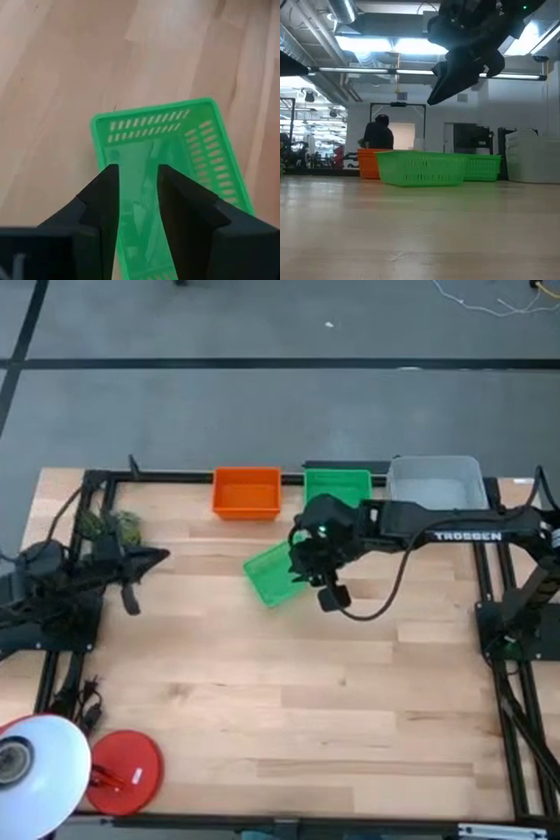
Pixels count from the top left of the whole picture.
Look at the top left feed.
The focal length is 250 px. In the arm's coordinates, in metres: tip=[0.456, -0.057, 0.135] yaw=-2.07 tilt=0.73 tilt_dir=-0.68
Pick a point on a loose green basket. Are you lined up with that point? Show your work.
Loose green basket: at (178, 152)
Where the gripper would land if it went straight down: (98, 209)
Offset right in the image ≈ 0.080 m
Offset up in the image ≈ 0.057 m
Image right, in the arm's axes = (cos(yaw), sin(yaw)) = (cos(-2.07), sin(-2.07)) = (-0.479, -0.878)
Image up, in the arm's axes = (-sin(yaw), cos(yaw)) = (0.878, -0.479)
Move = offset right × image right + offset up × image up = 0.080 × (-0.479, -0.878) + 0.057 × (0.878, -0.479) = (0.012, -0.098) m
Goal = tip + move = (0.456, -0.057) + (0.012, -0.098) = (0.468, -0.155) m
Distance to move = √(0.012² + (-0.098)²) = 0.099 m
Lined up (within 0.02 m)? 0.099 ≥ 0.02, so no
